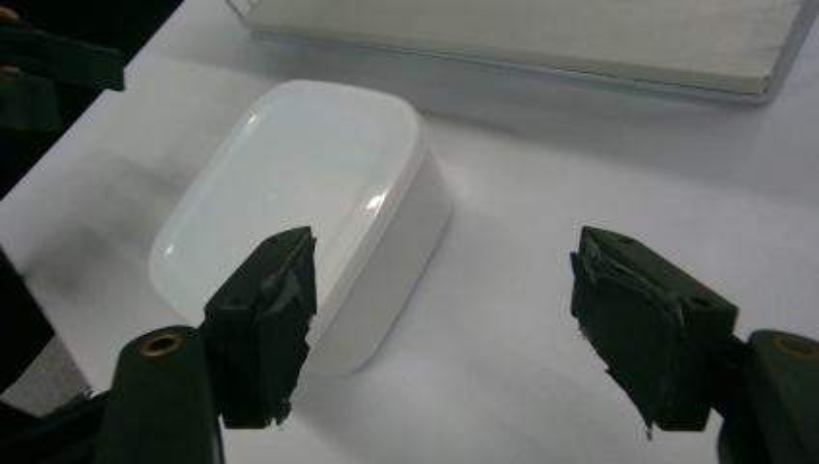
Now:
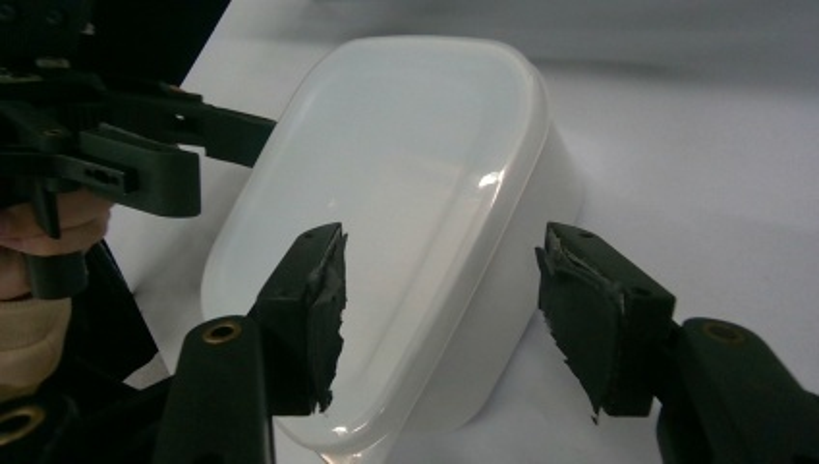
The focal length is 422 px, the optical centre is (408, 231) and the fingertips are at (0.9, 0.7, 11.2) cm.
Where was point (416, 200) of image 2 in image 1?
[331, 201]
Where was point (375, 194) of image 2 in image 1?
[303, 195]
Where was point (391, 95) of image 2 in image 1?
[318, 126]
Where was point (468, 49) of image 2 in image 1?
[375, 99]
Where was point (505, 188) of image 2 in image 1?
[389, 196]
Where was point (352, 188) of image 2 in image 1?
[286, 190]
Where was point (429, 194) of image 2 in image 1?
[341, 197]
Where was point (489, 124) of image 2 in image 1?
[384, 153]
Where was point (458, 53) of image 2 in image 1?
[368, 101]
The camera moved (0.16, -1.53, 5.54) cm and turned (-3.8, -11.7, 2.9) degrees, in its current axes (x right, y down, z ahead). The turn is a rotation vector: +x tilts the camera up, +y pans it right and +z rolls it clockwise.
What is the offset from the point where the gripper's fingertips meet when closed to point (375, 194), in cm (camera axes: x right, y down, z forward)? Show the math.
In image 1: (303, 195)
Lens distortion: small
Without the rotation = (303, 195) rotated by (3.8, 11.7, -2.9) degrees = (388, 171)
Parallax in y = 171 - 194 = -23 px
Pixels from centre = 171 - 231 = -60 px
Depth = (focal length * move down - pixels from centre * move ahead) / parallax = (422 * (-1.53) - (-60) * 5.54) / (-23) = (-645.66 - (-332.4)) / (-23) = -313.26 / (-23) = 13.6 cm
Right of the camera = (x - centre x) * depth / focal length = (375 - 408) * 13.6 / 422 = -1.1 cm
Down from the camera = (y - centre y) * depth / focal length = (194 - 231) * 13.6 / 422 = -1.2 cm
Offset = (right, down, depth) - fingertips = (-1.1, -1.2, 13.6) - (0.9, 0.7, 11.2) = (-2.0, -1.9, 2.4) cm
Between the fingers? no
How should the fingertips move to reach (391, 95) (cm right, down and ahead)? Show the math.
In image 1: (318, 126)
Lens distortion: small
Without the rotation = (318, 126) rotated by (3.8, 11.7, -2.9) degrees = (399, 101)
Parallax in x = 399 - 391 = 8 px, too small to triangulate
Depth by eye ~ 13.9 cm
Right of the camera = (x - centre x) * depth / focal length = (391 - 408) * 13.9 / 422 = -0.6 cm
Down from the camera = (y - centre y) * depth / focal length = (95 - 231) * 13.9 / 422 = -4.5 cm
Offset = (right, down, depth) - fingertips = (-0.6, -4.5, 13.9) - (0.9, 0.7, 11.2) = (-1.5, -5.2, 2.7) cm
Between the fingers? no
